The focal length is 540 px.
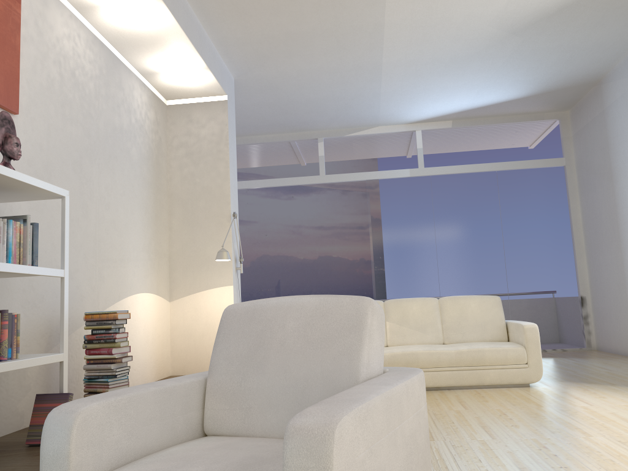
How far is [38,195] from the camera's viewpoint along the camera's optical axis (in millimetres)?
3080

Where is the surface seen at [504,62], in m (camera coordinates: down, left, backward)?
(-2.05, -2.27, -6.47)

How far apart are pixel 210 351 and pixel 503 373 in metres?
2.96

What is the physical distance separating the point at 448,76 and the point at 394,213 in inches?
92.3

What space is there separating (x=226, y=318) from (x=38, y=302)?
2.09 m

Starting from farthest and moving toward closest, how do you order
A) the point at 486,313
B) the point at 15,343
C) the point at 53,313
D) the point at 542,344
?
the point at 542,344, the point at 486,313, the point at 53,313, the point at 15,343

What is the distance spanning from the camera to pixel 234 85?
22.1ft

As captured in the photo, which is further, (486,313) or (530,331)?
(486,313)

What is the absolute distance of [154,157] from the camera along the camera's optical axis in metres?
5.75

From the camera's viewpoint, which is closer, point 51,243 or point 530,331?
point 51,243

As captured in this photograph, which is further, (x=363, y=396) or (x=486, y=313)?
(x=486, y=313)

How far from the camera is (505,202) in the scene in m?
8.26

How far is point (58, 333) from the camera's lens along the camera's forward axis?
3.78 meters

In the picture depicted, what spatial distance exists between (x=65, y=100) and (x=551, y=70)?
5627mm

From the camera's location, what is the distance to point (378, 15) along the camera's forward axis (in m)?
5.27

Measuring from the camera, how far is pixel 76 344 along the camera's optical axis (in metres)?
4.00

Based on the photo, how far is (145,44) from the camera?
491 cm

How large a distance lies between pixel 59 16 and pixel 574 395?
196 inches

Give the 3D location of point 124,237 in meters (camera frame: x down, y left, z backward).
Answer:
(0.02, 1.71, -4.90)

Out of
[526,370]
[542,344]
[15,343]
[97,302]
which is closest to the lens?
[15,343]

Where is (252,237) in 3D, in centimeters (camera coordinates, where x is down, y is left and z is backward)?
(5, 151, -1331)

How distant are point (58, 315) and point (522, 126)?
7.43 meters

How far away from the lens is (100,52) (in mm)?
4675
